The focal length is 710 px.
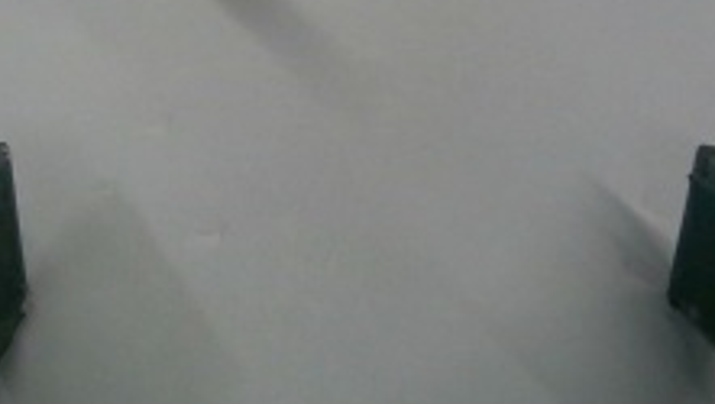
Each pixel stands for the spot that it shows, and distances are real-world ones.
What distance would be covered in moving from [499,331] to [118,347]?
5.2 cm

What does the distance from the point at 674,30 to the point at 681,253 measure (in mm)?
50

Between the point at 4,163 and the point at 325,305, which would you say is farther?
the point at 325,305

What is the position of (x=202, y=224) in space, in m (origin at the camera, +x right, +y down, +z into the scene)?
(-0.023, 0.003, 0.102)

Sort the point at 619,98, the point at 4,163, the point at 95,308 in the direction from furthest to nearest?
the point at 619,98 → the point at 95,308 → the point at 4,163

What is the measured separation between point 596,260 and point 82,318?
73 millimetres

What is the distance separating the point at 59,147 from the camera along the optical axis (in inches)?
4.10

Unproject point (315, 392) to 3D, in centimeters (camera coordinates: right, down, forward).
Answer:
(-0.6, 2.5, 9.5)

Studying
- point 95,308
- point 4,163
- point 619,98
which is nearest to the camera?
point 4,163

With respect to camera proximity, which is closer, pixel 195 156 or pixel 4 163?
pixel 4 163

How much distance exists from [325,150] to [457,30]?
0.03 meters

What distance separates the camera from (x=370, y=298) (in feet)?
0.33

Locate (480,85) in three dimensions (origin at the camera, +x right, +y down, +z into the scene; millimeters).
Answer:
(20, -19, 115)

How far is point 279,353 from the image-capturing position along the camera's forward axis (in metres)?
0.10

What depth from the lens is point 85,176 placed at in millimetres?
103

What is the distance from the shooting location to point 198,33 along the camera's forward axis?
11.4 centimetres

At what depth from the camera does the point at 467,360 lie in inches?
3.89

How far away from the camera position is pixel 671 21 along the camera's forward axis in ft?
0.41

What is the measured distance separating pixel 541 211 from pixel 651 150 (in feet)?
0.07

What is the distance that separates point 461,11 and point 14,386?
9.0cm

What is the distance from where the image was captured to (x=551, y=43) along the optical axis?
119 millimetres

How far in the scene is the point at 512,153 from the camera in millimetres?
111
